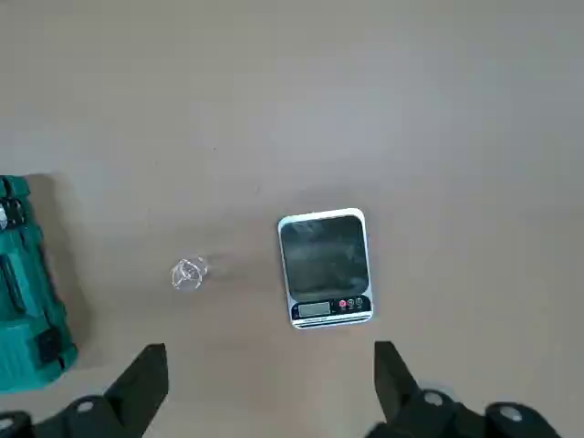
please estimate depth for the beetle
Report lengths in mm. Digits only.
beetle not visible
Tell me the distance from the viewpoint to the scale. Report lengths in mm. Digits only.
596
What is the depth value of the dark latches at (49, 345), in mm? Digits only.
577
